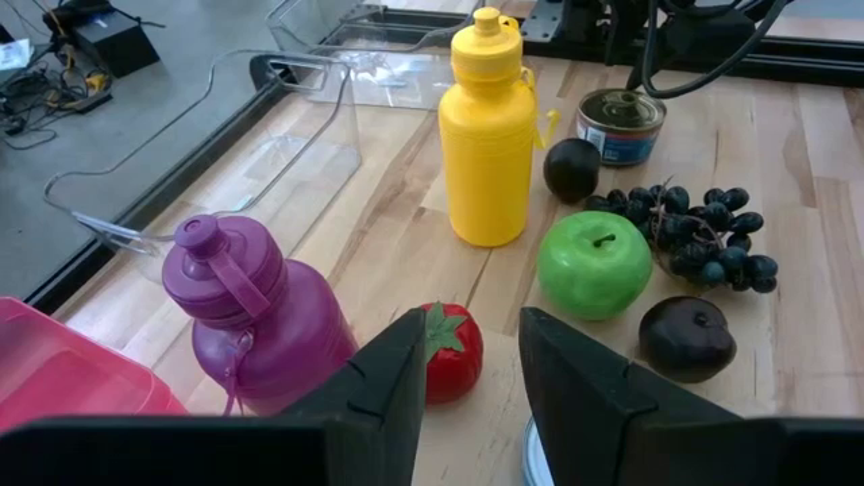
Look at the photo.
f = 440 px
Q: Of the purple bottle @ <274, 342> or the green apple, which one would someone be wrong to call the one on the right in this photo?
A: the purple bottle
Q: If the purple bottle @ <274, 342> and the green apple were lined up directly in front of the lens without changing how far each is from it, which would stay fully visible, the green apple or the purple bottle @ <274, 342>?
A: the purple bottle
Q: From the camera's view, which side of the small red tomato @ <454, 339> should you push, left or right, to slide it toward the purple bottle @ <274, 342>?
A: right
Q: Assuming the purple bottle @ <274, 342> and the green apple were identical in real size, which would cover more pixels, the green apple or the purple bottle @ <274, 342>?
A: the purple bottle
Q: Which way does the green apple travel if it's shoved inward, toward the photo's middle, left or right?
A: left
